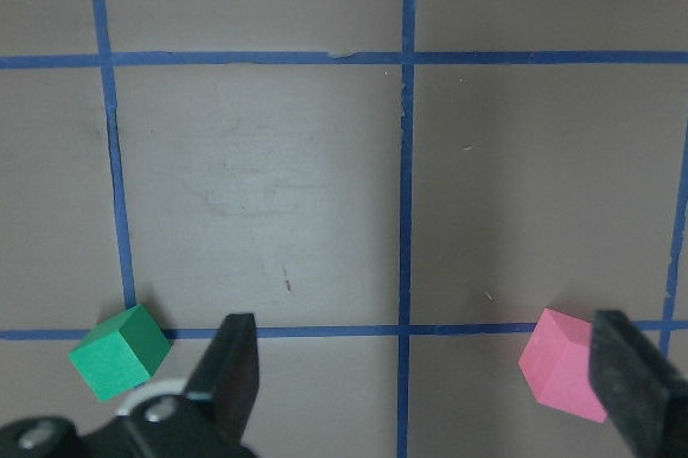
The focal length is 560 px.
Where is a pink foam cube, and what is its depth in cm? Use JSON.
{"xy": [554, 362], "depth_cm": 44.7}
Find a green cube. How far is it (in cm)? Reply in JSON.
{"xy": [121, 352], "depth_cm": 43.8}
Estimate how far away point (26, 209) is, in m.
0.462
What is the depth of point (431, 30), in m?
0.440
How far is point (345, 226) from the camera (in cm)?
47.5
